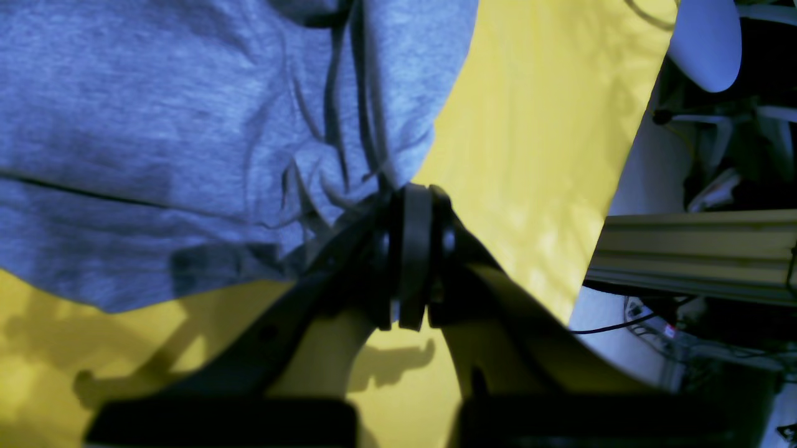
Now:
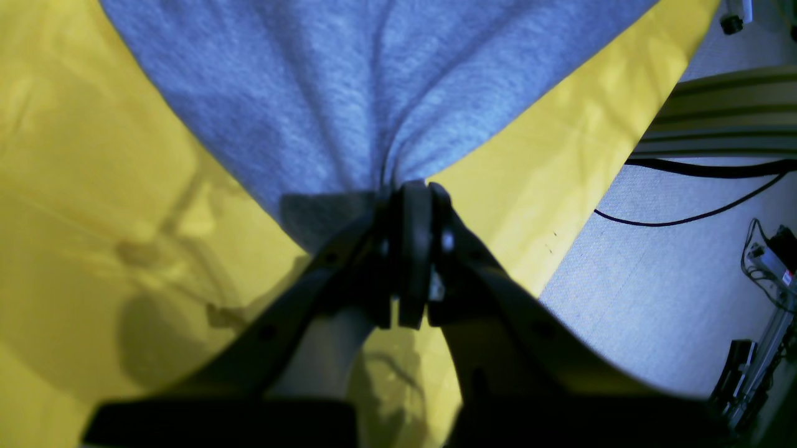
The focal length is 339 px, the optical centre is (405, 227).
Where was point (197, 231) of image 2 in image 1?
out of view
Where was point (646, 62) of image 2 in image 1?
[573, 226]
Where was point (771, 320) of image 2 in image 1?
[661, 372]
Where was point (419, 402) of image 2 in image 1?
out of view
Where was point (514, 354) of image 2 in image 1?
on the gripper
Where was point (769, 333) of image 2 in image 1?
[660, 383]
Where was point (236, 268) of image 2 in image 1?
out of view
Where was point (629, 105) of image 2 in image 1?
[565, 268]
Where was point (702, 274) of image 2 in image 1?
[601, 337]
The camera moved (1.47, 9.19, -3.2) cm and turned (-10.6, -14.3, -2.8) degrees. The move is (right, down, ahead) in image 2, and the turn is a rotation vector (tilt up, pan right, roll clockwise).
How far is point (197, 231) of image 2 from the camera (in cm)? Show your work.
In image 1: out of view, so can't triangulate
Depth ≈ 21.7 cm
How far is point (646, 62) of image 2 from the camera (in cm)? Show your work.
In image 1: (573, 226)
Lens distortion: small
With the camera's turn undone = (573, 226) rotated by (10.6, 14.3, 2.8) degrees = (702, 168)
Disparity in y = 168 - 62 = 106 px
Pixels from centre = 168 - 227 = -59 px
Depth = (focal length · move down - pixels from centre · move ahead) / disparity = (339 · 9.19 - (-59) · (-3.2)) / 106 = (3115.41 - 188.8) / 106 = 2926.61 / 106 = 27.6 cm
